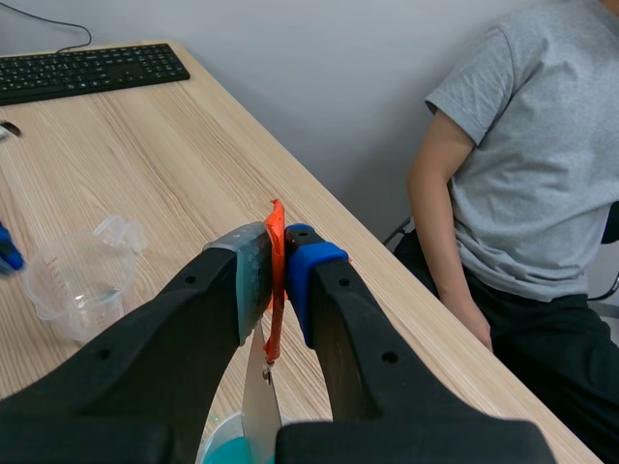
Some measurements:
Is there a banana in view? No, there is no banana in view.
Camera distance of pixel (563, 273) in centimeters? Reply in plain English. It's roughly 74.1 cm from the lens.
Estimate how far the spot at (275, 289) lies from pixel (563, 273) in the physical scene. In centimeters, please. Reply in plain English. About 79.9 cm, straight-line.
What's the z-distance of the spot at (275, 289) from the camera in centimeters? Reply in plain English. Somewhere near 12.5 cm.
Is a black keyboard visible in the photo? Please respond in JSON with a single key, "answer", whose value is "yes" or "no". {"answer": "yes"}
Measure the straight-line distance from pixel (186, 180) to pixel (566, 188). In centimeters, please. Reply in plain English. Estimated: 67.5 cm.
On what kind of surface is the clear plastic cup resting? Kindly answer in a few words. A light wood-grain tabletop
